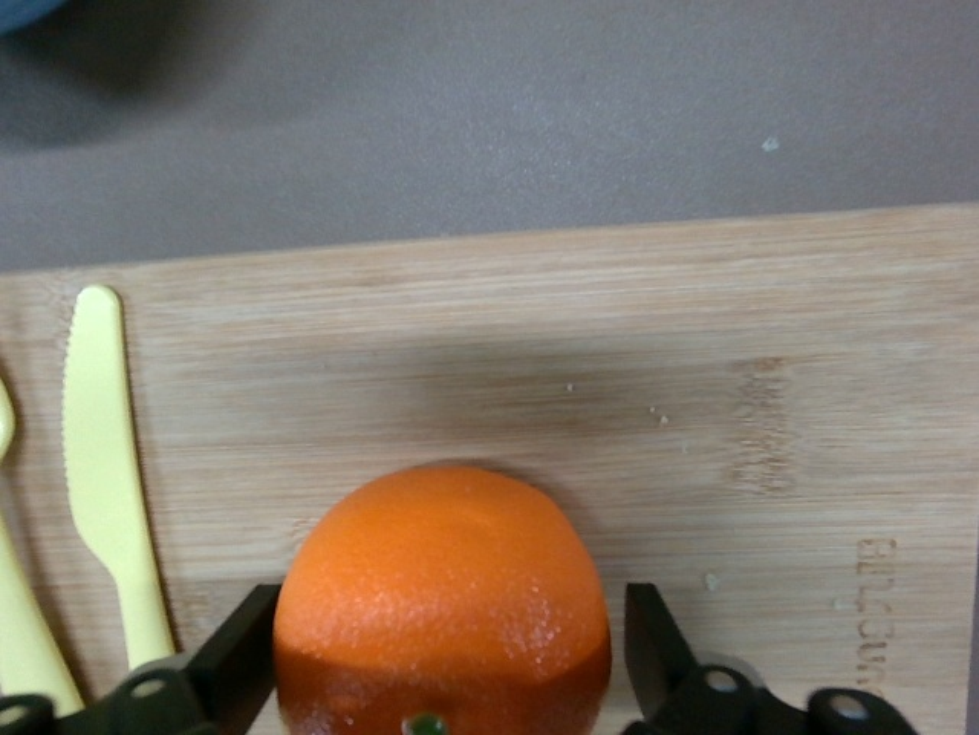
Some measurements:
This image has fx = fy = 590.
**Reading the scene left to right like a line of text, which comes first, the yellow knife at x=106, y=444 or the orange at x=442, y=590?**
The yellow knife.

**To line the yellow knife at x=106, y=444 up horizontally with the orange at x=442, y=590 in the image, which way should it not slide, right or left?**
Left.

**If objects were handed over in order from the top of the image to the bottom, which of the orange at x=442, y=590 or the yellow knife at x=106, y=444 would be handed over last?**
The orange.

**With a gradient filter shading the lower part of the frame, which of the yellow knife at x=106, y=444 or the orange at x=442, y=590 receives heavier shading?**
The orange.

